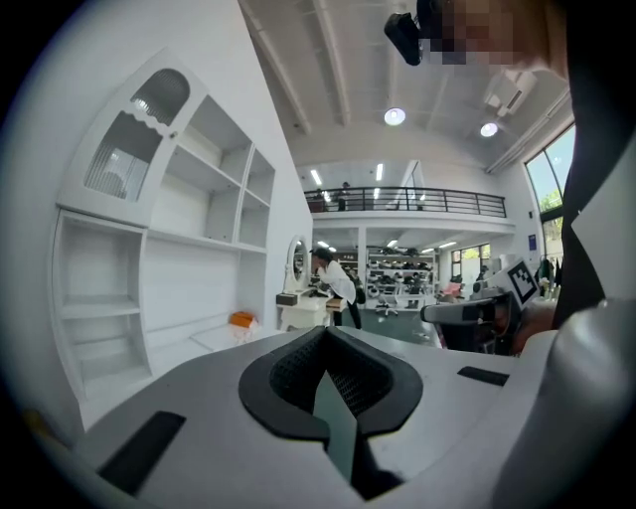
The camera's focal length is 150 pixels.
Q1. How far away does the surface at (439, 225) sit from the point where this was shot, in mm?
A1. It's roughly 3435 millimetres from the lens.

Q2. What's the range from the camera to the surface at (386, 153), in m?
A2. Looks like 3.847 metres.

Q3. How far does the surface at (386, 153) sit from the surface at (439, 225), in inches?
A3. Close to 103.7 inches.

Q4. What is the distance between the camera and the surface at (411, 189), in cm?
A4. Maybe 382.8 centimetres.

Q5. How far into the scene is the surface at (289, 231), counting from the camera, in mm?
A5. It's about 1809 millimetres away.

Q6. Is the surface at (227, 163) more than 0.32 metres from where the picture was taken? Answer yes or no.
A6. yes

